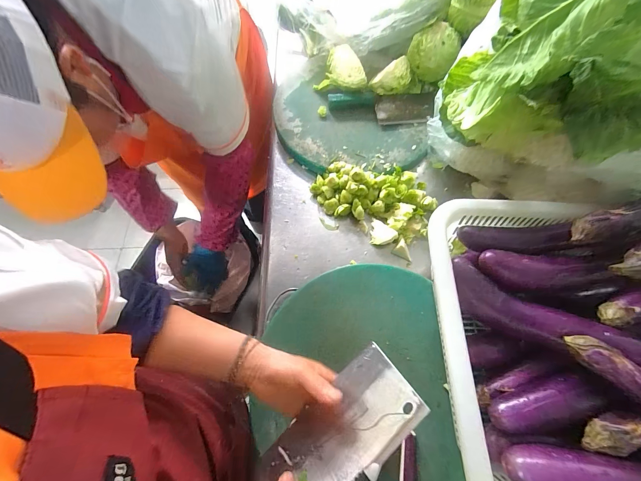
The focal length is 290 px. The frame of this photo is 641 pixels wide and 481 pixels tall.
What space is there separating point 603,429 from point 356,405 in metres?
0.293

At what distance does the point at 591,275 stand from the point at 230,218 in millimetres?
671

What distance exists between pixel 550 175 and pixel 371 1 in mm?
584

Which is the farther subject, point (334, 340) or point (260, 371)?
point (334, 340)

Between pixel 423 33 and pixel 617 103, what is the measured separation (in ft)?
1.413

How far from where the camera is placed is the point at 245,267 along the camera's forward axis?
861mm

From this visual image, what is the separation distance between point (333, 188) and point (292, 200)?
9.1 cm

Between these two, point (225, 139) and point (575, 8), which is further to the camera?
point (225, 139)

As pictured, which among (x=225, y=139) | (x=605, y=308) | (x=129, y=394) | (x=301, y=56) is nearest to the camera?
(x=129, y=394)

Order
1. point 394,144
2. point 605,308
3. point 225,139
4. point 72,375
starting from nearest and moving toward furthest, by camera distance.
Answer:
point 72,375 < point 605,308 < point 225,139 < point 394,144

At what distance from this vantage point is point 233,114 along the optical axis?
0.473 m

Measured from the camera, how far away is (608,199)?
0.436 metres

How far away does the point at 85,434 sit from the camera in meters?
0.192

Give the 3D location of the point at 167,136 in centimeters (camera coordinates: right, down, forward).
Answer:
(-30.8, -21.0, 57.4)

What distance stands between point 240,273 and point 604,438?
30.94 inches

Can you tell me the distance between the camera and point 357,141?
63.2 cm

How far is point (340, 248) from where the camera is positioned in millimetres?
559

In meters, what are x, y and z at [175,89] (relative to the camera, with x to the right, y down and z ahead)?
(-0.216, -0.225, 0.424)

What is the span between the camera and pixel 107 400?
22.0 cm

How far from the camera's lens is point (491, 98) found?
0.433 meters

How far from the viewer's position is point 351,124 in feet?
2.142

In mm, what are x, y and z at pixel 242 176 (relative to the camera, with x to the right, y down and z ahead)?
(-175, -143, 643)

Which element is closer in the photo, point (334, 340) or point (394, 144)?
point (334, 340)
